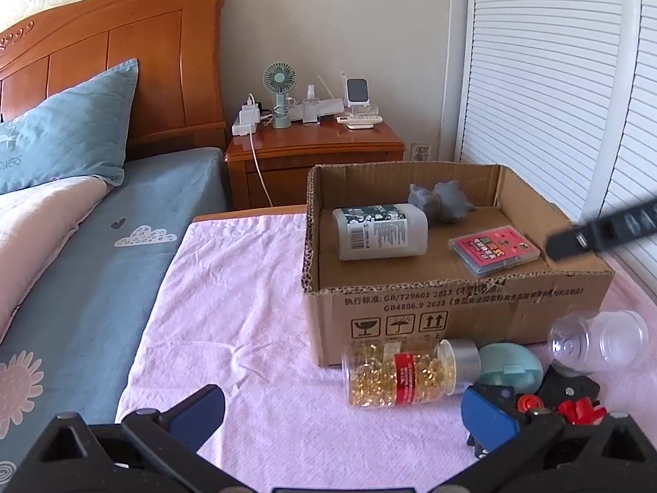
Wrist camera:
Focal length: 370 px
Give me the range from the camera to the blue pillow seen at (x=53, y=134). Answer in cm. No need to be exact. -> Approximately 66 cm.
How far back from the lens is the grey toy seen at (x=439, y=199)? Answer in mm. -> Approximately 390 mm.
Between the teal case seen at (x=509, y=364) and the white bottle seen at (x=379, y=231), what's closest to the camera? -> The teal case.
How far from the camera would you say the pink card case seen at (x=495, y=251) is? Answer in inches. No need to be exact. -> Approximately 13 in.
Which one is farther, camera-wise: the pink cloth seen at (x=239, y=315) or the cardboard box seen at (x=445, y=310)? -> The pink cloth.
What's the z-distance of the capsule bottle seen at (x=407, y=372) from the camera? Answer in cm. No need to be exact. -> Approximately 22 cm.
